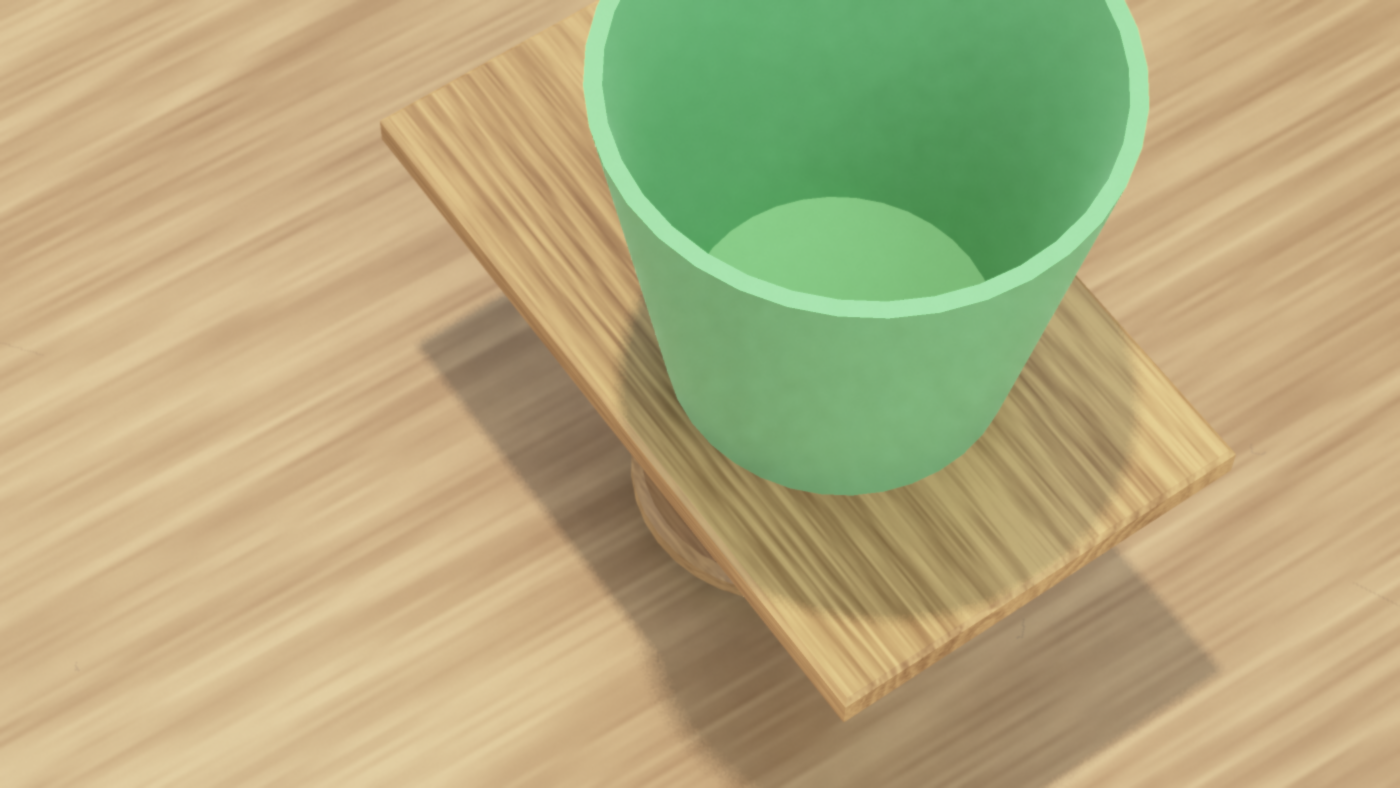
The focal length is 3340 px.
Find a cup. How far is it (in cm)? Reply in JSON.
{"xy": [859, 208], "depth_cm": 61.0}
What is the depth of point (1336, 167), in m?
0.709
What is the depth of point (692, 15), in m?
0.561
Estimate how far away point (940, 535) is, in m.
0.581
